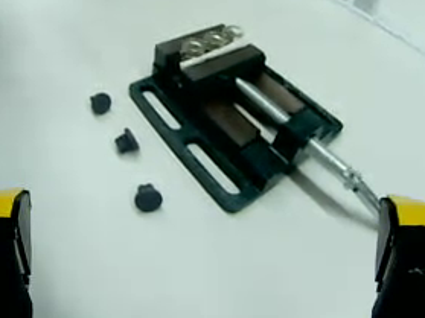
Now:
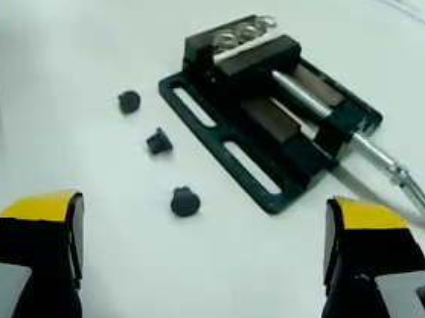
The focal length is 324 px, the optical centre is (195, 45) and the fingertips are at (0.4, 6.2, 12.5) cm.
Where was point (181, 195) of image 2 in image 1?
[145, 192]
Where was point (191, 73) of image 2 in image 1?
[160, 78]
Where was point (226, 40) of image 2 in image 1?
[193, 48]
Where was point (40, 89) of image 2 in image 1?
[17, 89]
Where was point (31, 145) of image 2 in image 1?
[7, 142]
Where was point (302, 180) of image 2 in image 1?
[259, 182]
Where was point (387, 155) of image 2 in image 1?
[341, 162]
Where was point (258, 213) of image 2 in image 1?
[216, 211]
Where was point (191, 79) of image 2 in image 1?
[159, 84]
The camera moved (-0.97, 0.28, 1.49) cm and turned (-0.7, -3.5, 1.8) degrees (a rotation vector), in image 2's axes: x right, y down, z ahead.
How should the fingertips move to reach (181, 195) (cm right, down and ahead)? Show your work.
Same point in image 1: (145, 192)
Lens distortion: too large to triangulate
Depth ~ 17.9 cm
Right of the camera ~ -0.9 cm
Down from the camera ~ 9.0 cm
From the fingertips = (right, down, depth) - fingertips = (-0.9, 9.0, 17.9) - (0.4, 6.2, 12.5) = (-1.3, 2.8, 5.4) cm
Between the fingers? no
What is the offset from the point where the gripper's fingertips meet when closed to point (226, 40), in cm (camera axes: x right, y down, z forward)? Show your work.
Same point in image 1: (193, 48)
Lens distortion: small
With the camera's turn undone = (193, 48) rotated by (0.7, 3.5, -1.8) degrees = (213, 44)
Disparity in x = 213 - 226 = -13 px
Pixels from centre = 213 - 195 = 18 px
Depth = (focal length * move right - pixels from centre * move ahead) / disparity = (324 * (-0.97) - 18 * 1.49) / (-13) = (-314.28 - 26.82) / (-13) = -341.1 / (-13) = 26.2 cm
Right of the camera = (x - centre x) * depth / focal length = (226 - 195) * 26.2 / 324 = 2.5 cm
Down from the camera = (y - centre y) * depth / focal length = (40 - 45) * 26.2 / 324 = -0.4 cm
From the fingertips = (right, down, depth) - fingertips = (2.5, -0.4, 26.2) - (0.4, 6.2, 12.5) = (2.1, -6.6, 13.7) cm
Between the fingers? no
